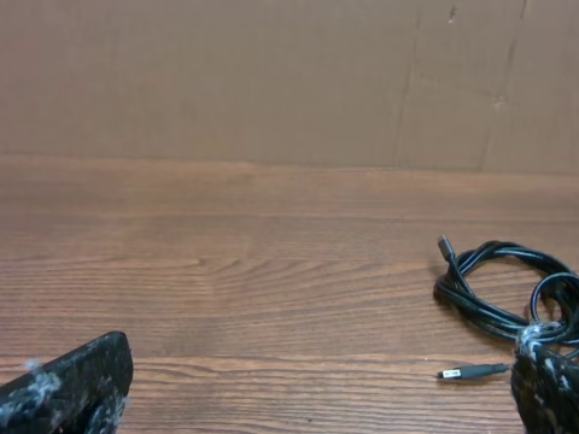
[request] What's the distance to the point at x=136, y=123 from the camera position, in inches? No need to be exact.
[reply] around 23 inches
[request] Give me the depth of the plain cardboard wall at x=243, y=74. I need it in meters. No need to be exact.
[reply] around 0.56 meters
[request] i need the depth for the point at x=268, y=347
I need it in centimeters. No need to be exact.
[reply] around 31 centimeters
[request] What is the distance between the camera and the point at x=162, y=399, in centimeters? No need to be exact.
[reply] around 27 centimeters
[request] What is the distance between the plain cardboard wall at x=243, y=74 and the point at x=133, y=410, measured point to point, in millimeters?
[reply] around 440 millimeters
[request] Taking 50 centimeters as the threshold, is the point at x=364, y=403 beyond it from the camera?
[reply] nope
